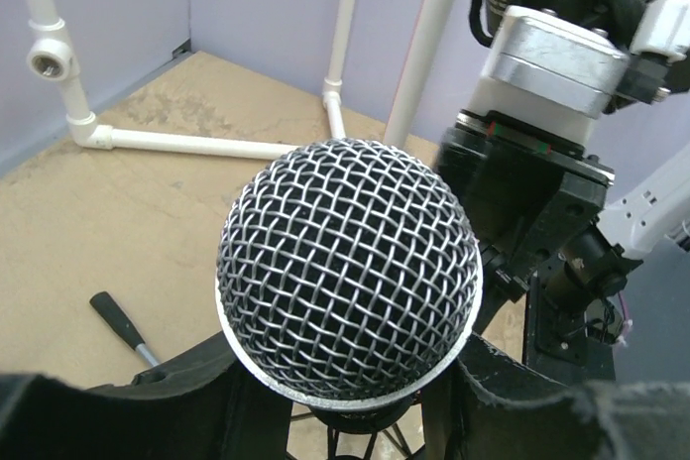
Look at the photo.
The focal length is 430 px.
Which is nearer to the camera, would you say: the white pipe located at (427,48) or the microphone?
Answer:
the microphone
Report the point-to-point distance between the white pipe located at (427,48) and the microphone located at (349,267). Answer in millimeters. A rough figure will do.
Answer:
approx. 335 mm
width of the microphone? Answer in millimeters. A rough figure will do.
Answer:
approx. 50 mm
